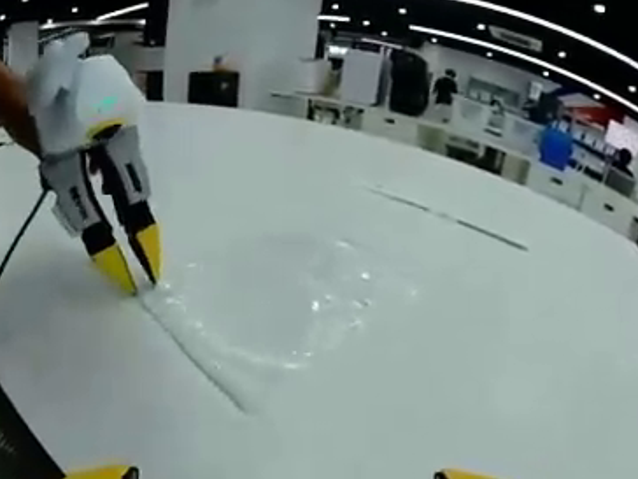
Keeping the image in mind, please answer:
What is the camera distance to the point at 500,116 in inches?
83.20

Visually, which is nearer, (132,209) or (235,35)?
(132,209)

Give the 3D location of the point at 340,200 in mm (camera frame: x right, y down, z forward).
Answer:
(33, -58, 555)

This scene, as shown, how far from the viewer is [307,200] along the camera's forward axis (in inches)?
21.02

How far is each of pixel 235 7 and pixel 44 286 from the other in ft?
8.63

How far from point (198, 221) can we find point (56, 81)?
256 mm

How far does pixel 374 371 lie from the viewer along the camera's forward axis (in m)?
0.25

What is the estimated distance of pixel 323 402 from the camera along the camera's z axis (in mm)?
213

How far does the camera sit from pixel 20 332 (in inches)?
8.11

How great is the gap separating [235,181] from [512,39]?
519.9 cm

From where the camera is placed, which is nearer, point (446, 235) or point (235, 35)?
point (446, 235)

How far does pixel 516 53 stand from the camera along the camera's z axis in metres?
4.09

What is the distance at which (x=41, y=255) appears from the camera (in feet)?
0.99

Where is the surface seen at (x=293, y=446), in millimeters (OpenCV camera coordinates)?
(-12, 113, 180)

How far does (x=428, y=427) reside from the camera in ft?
0.68

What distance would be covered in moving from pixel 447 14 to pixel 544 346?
17.079 ft

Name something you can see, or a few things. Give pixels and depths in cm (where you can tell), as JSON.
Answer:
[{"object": "bag", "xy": [309, 304], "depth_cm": 30.4}, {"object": "black cable", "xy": [2, 267]}]
